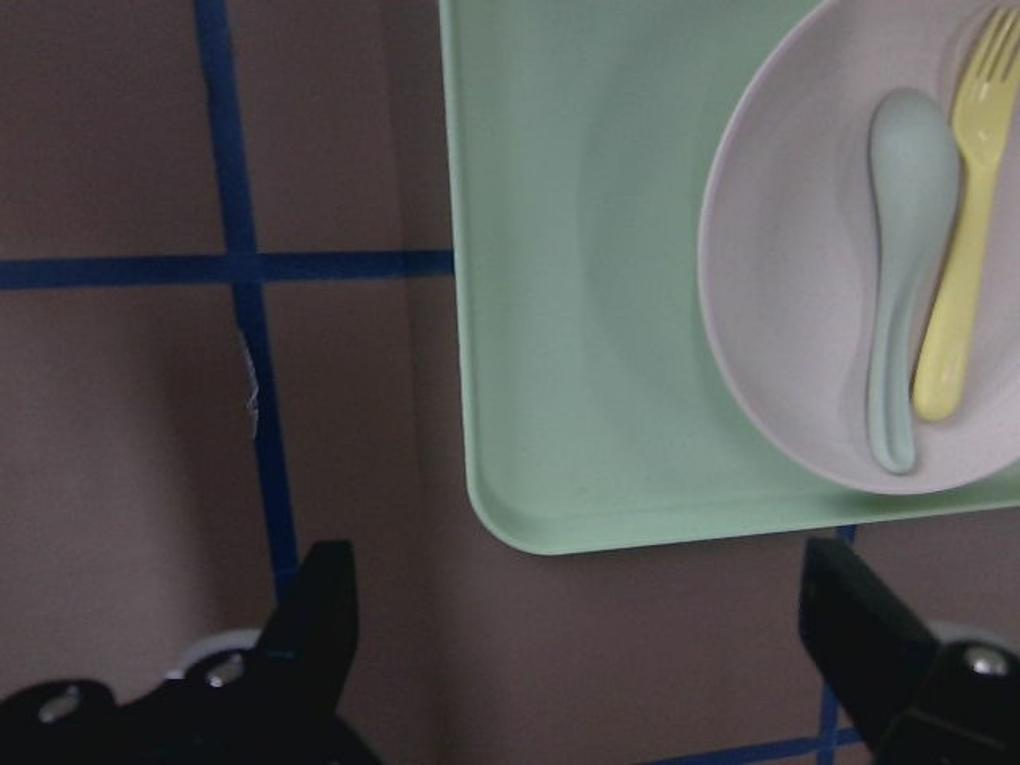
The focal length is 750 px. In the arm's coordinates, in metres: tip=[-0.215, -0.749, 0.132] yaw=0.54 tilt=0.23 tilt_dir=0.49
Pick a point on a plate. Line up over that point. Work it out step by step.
Plate: at (788, 247)
Going straight down, the gripper lands at: (484, 413)
Gap right in the picture ≈ 0.118 m
Gap up in the picture ≈ 0.057 m
Picture right, in the arm's axes = (cos(yaw), sin(yaw)) = (cos(0.54), sin(0.54)) = (0.858, 0.514)
Picture up, in the arm's axes = (-sin(yaw), cos(yaw)) = (-0.514, 0.858)
Move = gap right × picture right + gap up × picture up = 0.118 × (0.858, 0.514) + 0.057 × (-0.514, 0.858) = (0.072, 0.110) m
New position = tip + move = (-0.215, -0.749) + (0.072, 0.110) = (-0.143, -0.639) m
Length of the move = √(0.072² + 0.110²) = 0.131 m
Already lined up (within 0.02 m)? 0.131 ≥ 0.02, so no
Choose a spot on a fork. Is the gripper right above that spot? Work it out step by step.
Fork: at (985, 94)
Going straight down, the gripper lands at: (484, 413)
Gap right in the picture ≈ 0.195 m
Gap up in the picture ≈ 0.114 m
Picture right, in the arm's axes = (cos(yaw), sin(yaw)) = (cos(0.54), sin(0.54)) = (0.858, 0.514)
Picture up, in the arm's axes = (-sin(yaw), cos(yaw)) = (-0.514, 0.858)
Move = gap right × picture right + gap up × picture up = 0.195 × (0.858, 0.514) + 0.114 × (-0.514, 0.858) = (0.109, 0.198) m
New position = tip + move = (-0.215, -0.749) + (0.109, 0.198) = (-0.106, -0.551) m
Length of the move = √(0.109² + 0.198²) = 0.226 m
Lined up (within 0.02 m)? 0.226 ≥ 0.02, so no
